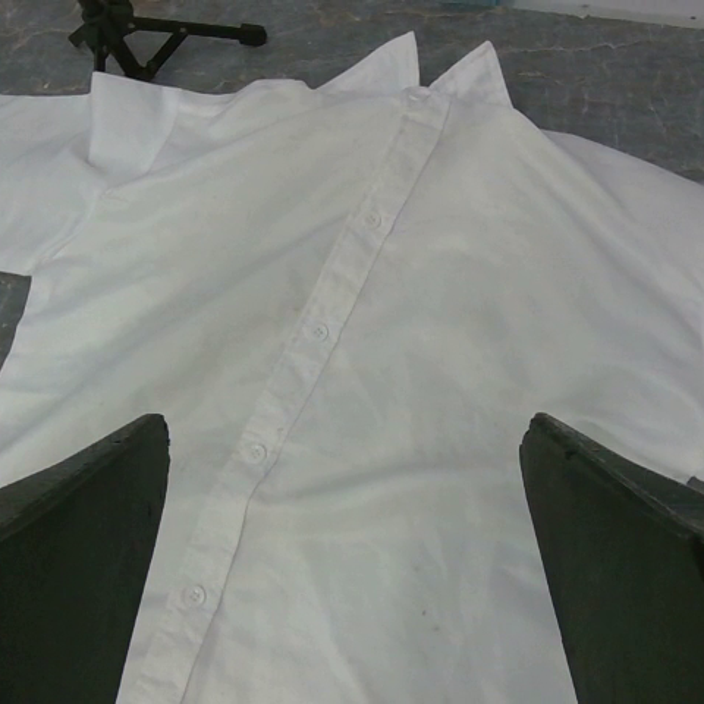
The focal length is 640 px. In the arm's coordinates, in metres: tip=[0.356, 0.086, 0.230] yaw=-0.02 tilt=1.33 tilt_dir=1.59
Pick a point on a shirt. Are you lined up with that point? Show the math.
Shirt: pixel (355, 272)
Spot straight below the gripper: (420, 550)
Gap right in the image ≈ -0.030 m
Gap up in the image ≈ 0.168 m
Image right, in the arm's axes = (cos(yaw), sin(yaw)) = (cos(-0.02), sin(-0.02)) = (1.000, -0.020)
Image up, in the arm's axes = (-sin(yaw), cos(yaw)) = (0.020, 1.000)
Move = gap right × image right + gap up × image up = -0.030 × (1.000, -0.020) + 0.168 × (0.020, 1.000) = (-0.027, 0.169) m
New position = tip + move = (0.356, 0.086) + (-0.027, 0.169) = (0.329, 0.255) m
Length of the move = √((-0.027)² + 0.169²) = 0.171 m
Lined up (within 0.02 m)? 0.171 ≥ 0.02, so no
